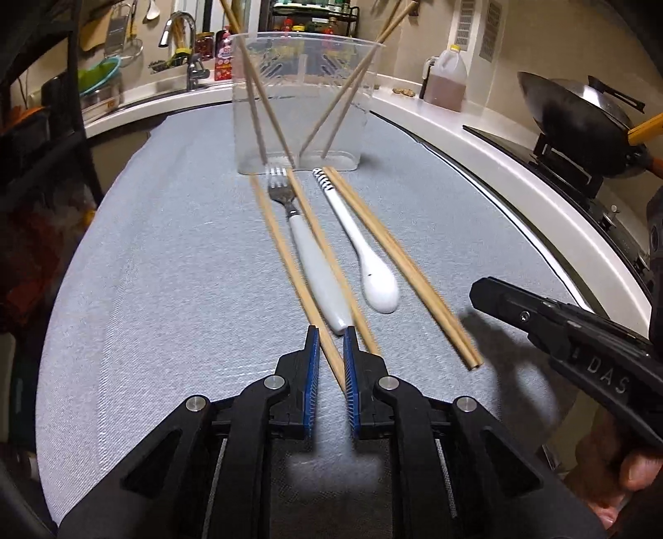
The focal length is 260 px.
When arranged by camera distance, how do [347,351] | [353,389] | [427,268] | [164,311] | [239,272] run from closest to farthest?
1. [353,389]
2. [347,351]
3. [164,311]
4. [239,272]
5. [427,268]

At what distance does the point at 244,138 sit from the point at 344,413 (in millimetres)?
251

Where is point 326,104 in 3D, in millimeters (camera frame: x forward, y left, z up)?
(219, 6, 167)

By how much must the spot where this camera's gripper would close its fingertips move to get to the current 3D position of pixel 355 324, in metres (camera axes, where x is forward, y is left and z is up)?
(0.007, -0.013, 0.005)

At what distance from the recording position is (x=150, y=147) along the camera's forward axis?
0.319 m

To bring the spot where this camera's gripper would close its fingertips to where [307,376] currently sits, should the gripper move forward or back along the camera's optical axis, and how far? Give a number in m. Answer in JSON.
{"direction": "back", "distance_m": 0.047}

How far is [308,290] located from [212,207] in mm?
123

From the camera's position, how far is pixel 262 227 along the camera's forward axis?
0.619 feet

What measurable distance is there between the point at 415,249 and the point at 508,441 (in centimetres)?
16.0

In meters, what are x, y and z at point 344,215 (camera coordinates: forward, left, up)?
(0.199, -0.010, 0.043)

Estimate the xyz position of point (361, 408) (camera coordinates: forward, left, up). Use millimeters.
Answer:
(71, -9, -43)

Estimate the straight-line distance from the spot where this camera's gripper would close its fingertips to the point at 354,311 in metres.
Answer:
0.020

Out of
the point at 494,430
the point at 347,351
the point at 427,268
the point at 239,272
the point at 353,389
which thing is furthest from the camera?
the point at 427,268

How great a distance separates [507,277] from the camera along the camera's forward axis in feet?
0.597

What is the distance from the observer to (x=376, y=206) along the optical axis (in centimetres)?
22.8

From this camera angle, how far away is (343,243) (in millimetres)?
185

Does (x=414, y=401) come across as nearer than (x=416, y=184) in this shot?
Yes

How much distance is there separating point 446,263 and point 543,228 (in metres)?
0.161

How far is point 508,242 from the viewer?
0.218 meters

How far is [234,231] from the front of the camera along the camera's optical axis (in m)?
0.181

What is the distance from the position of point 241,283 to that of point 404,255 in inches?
4.47

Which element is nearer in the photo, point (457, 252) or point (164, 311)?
point (164, 311)

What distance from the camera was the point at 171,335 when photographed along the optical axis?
0.116m

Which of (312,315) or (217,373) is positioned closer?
(217,373)

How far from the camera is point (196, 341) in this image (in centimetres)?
11.7

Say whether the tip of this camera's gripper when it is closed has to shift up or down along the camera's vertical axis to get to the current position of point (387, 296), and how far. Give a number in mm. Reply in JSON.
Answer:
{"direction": "up", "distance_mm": 19}

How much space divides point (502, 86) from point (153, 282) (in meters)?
1.130
